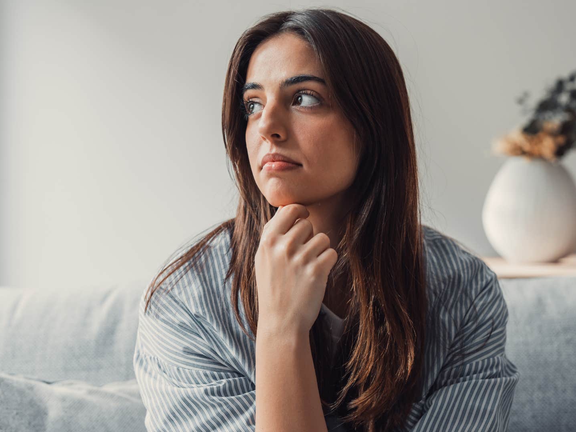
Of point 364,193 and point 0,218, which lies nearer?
point 364,193

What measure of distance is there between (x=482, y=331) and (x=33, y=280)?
246cm

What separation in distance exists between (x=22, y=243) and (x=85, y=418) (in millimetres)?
2153

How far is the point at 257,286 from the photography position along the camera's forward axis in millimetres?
888

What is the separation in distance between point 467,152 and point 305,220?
2173 millimetres

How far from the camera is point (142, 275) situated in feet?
9.56

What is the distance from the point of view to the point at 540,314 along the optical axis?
4.01 feet

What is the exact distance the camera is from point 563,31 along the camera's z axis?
284cm

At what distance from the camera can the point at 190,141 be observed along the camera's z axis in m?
2.88

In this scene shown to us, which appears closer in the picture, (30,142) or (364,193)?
(364,193)

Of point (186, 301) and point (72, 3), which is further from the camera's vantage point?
point (72, 3)

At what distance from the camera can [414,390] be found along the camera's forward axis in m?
0.91

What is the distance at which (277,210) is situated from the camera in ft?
3.18

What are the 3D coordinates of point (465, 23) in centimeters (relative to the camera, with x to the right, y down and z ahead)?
(76, -82, 284)

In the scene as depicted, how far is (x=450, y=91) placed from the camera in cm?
286

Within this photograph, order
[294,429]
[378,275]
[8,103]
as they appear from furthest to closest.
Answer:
1. [8,103]
2. [378,275]
3. [294,429]

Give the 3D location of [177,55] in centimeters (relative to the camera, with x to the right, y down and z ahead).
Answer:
(-48, -70, 286)

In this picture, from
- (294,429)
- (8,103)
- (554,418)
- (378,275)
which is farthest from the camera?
(8,103)

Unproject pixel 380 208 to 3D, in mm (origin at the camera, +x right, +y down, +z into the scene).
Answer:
(131, -11, 936)

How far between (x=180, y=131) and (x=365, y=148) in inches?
81.4

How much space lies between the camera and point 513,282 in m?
1.31

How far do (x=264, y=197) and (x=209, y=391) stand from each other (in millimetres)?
290

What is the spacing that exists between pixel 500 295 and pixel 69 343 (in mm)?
719
